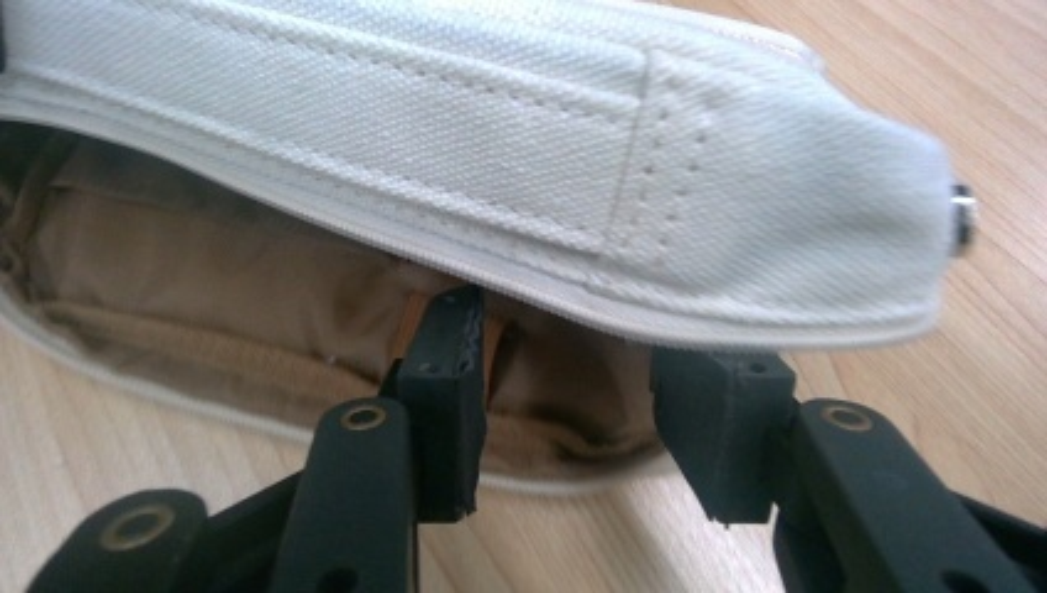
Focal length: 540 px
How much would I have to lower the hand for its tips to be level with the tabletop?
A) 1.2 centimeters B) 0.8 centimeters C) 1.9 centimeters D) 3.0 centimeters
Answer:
D)
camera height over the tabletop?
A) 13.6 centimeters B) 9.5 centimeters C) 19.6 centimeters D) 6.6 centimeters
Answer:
A)
